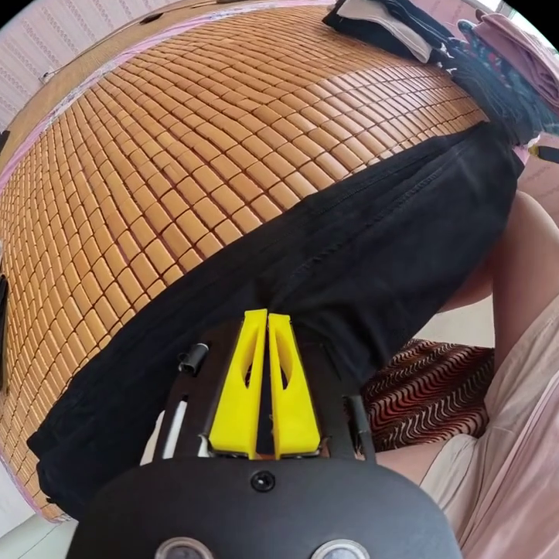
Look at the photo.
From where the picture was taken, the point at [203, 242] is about 24 centimeters away.
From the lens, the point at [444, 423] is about 24 centimeters away.
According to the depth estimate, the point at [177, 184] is 26 centimeters from the camera.
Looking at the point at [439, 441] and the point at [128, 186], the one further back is the point at [128, 186].
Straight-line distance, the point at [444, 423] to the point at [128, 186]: 61 centimeters.
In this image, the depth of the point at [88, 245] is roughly 24 centimeters.
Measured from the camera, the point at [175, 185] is 26 centimeters away.
